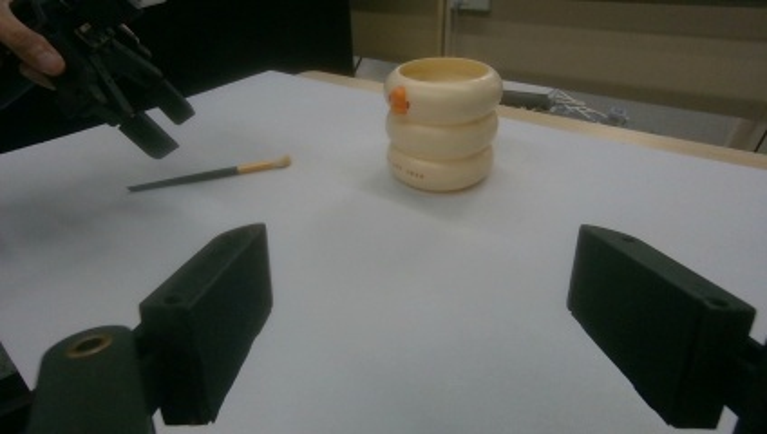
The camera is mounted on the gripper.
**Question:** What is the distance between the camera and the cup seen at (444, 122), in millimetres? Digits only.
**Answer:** 323

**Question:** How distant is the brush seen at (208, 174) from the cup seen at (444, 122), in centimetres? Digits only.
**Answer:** 25.1

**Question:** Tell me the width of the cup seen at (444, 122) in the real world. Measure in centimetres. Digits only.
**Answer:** 9.5

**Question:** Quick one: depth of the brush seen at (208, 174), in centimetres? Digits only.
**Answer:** 41.2

